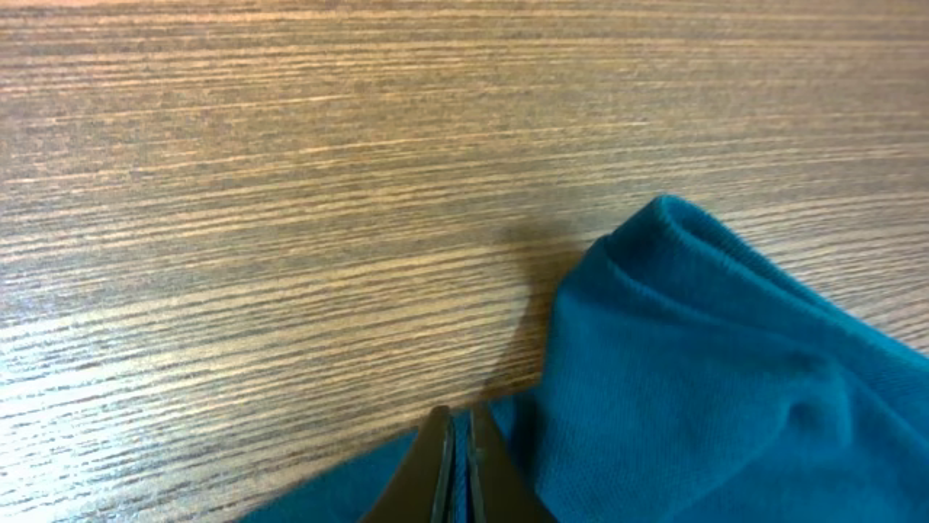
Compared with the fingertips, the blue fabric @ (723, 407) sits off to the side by 0.068 m to the right.
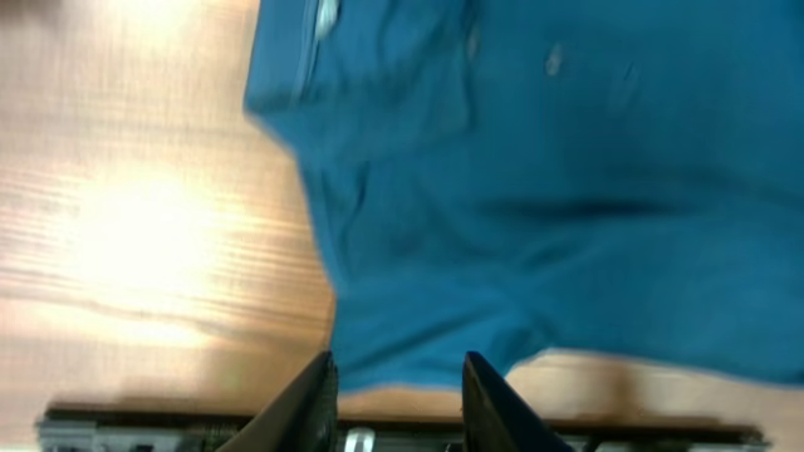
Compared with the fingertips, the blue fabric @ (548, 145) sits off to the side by 0.108 m to the right.
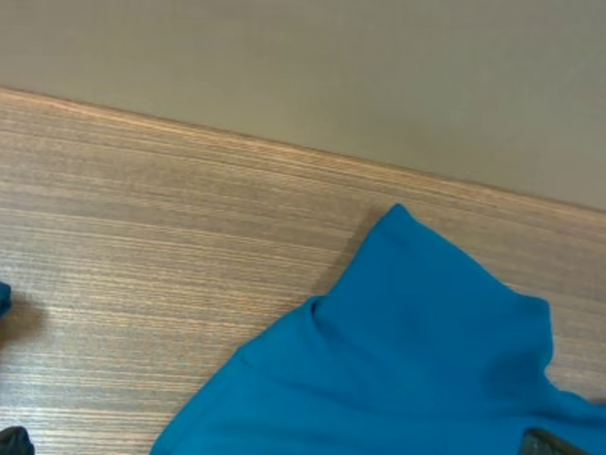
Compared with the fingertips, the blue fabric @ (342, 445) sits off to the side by 0.043 m to the right.
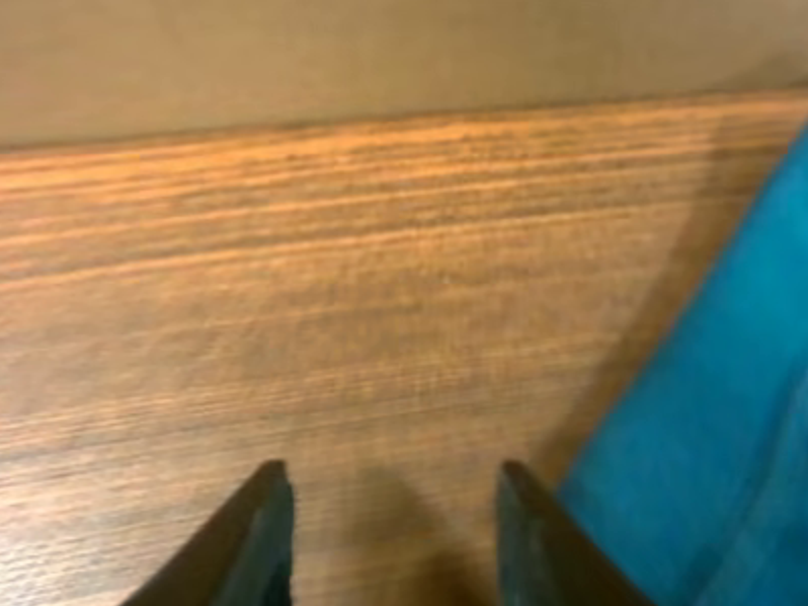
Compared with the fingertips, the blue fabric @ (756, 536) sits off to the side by 0.063 m to the right.
